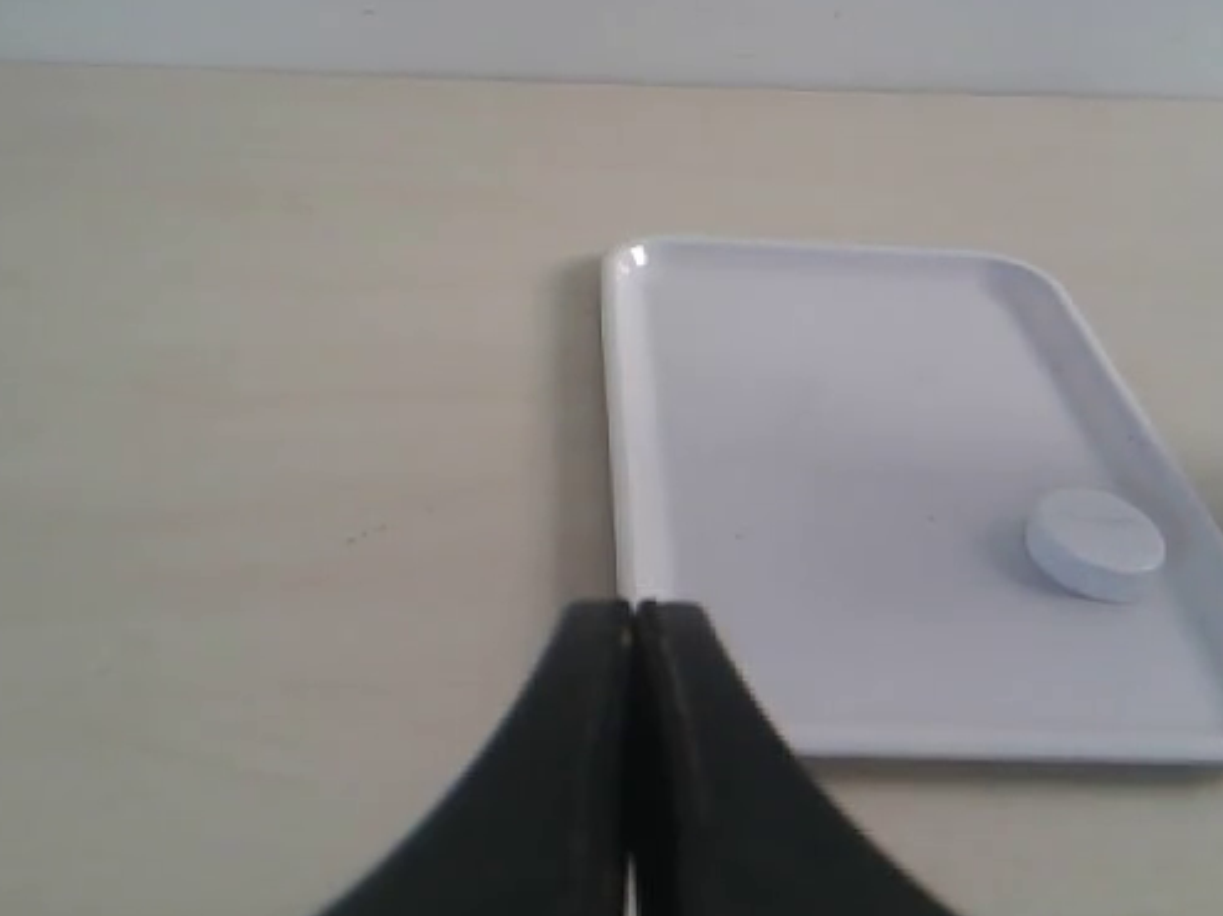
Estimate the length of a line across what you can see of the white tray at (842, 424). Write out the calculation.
Real size ≈ 19.2 cm
Opposite edges: (615, 495), (1202, 506)
Size in the image = √((1202 - 615)² + (506 - 495)²) = 587 px
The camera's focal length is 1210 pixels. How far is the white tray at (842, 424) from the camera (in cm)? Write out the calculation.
Distance = focal length × real size / size in the image = 1210 × 19.2 / 587 = 39.6 cm
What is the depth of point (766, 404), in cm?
43.1
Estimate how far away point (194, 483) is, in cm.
37.2
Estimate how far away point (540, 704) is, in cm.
9.4
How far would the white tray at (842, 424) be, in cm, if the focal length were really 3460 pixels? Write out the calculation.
Distance = focal length × real size / size in the image = 3460 × 19.2 / 587 = 113.2 cm
